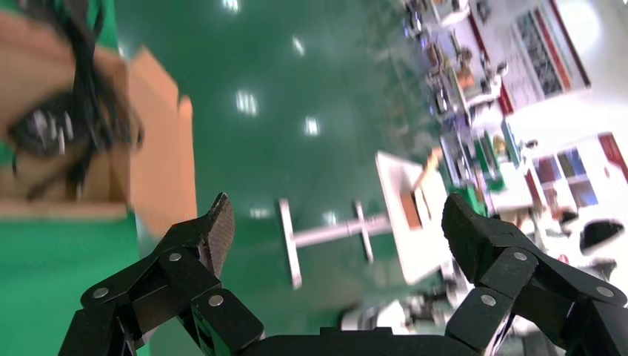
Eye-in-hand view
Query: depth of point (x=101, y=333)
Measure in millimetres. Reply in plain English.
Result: Its depth is about 74 millimeters.
